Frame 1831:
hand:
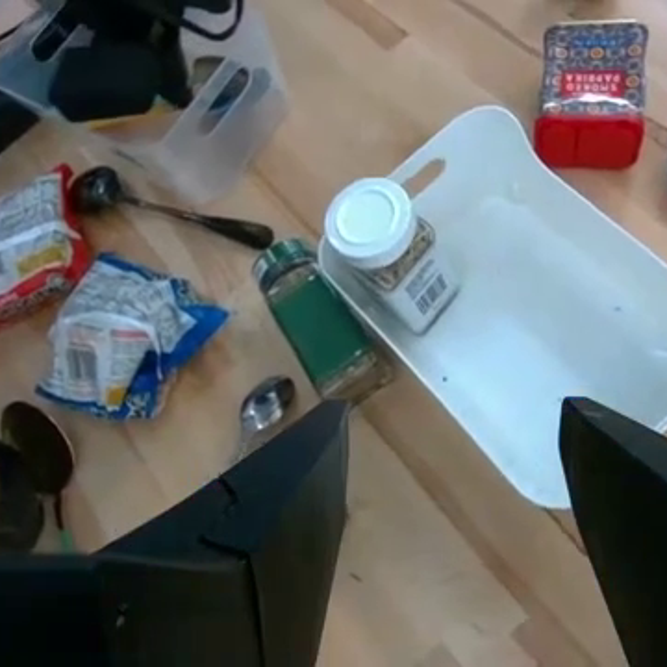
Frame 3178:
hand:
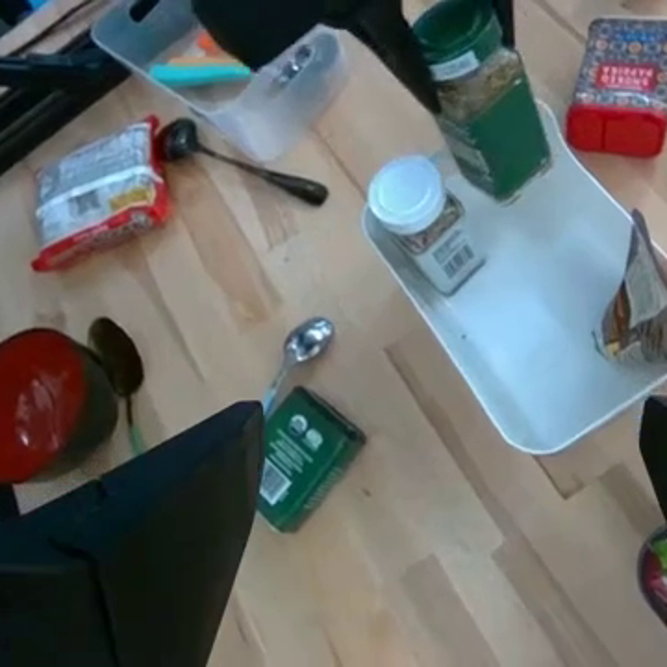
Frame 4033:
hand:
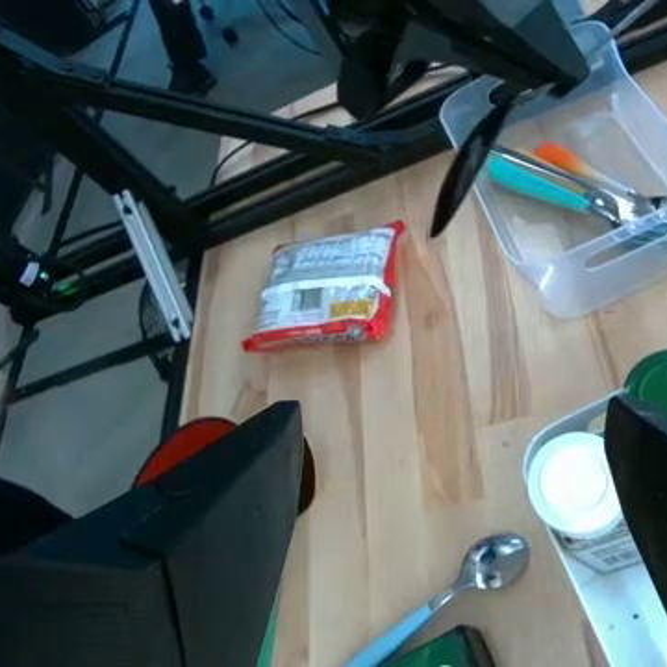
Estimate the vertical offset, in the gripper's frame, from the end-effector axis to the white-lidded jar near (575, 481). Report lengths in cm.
Just 9.8 centimeters down.
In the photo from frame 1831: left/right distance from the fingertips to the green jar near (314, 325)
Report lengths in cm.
Close to 6.9 centimeters left.
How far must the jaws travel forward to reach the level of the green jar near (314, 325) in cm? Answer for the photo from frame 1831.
About 24.2 centimeters.
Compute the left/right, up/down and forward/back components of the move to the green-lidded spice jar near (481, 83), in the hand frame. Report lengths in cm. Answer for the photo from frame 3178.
2.3 centimeters right, 6.4 centimeters up and 21.7 centimeters forward in the hand's frame.
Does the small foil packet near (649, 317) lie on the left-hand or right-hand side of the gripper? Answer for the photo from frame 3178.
Should be right.
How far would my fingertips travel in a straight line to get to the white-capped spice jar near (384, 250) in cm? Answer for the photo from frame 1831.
About 19.0 centimeters from the white-capped spice jar near (384, 250).
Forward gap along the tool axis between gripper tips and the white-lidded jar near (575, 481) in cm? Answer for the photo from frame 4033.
12.5 centimeters or so.
